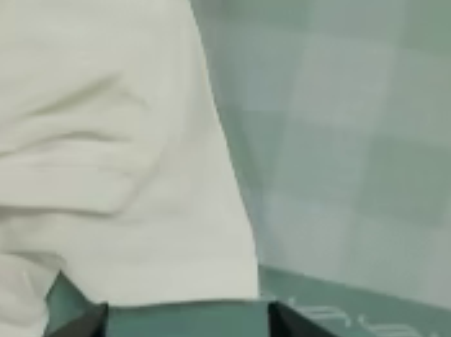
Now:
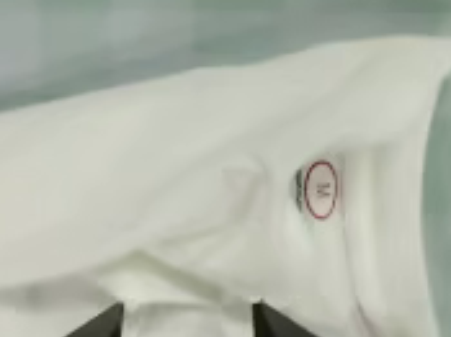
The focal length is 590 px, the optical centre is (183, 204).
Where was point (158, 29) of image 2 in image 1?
out of view
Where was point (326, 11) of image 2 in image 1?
out of view
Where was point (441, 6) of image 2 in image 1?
out of view
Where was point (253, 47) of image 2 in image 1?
out of view
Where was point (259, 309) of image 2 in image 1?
on the gripper
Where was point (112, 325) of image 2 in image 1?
on the gripper
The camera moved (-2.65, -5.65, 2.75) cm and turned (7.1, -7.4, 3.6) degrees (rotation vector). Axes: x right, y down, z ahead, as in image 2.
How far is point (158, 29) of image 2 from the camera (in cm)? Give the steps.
Same point in image 1: out of view, so can't triangulate
Depth by eye ≈ 26.1 cm
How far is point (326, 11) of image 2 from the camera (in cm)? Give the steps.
Same point in image 1: out of view, so can't triangulate
Depth by eye ≈ 23.3 cm
